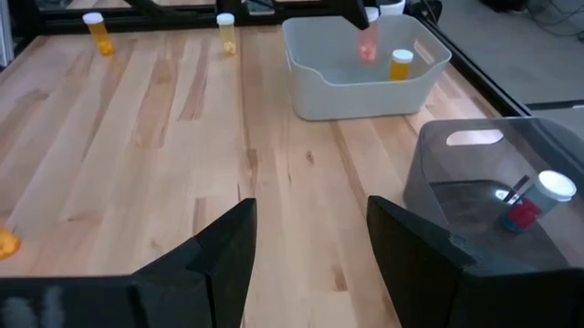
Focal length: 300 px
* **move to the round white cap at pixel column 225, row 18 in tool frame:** left by 4.4 in; up by 4.1 in; forward by 16.4 in
